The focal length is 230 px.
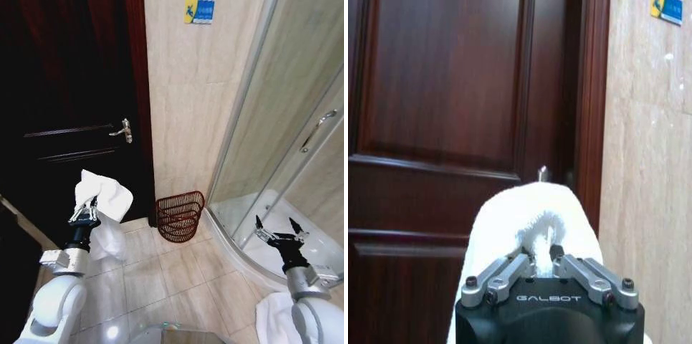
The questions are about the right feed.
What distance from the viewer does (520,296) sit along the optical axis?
130 millimetres

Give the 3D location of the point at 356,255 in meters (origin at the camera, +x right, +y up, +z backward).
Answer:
(-0.408, -0.155, -0.594)

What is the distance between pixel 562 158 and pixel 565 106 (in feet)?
0.389

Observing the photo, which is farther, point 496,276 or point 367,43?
point 367,43

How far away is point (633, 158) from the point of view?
66.8cm

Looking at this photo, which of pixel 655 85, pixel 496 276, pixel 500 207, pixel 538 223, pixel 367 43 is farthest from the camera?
pixel 655 85

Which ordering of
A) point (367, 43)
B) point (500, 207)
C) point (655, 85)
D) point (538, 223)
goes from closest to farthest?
point (538, 223), point (500, 207), point (367, 43), point (655, 85)

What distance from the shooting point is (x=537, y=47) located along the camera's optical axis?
703 millimetres

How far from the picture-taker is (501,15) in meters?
0.684

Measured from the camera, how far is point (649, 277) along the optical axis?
0.673 meters

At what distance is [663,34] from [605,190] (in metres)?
0.420

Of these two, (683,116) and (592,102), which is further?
(683,116)

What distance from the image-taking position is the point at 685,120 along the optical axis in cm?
71.6

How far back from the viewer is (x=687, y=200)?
0.710m

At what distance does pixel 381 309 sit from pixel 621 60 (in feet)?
2.715

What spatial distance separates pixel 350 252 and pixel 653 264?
821 millimetres

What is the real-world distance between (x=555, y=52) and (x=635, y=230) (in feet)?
1.522

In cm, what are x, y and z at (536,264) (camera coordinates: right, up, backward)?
(1.2, -5.3, -17.7)

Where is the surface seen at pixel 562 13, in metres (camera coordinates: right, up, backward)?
(0.130, 0.367, -0.719)

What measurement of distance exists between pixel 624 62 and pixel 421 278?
0.729 m

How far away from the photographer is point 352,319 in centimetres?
59.1

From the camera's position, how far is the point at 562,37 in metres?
0.718

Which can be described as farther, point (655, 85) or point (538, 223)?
point (655, 85)
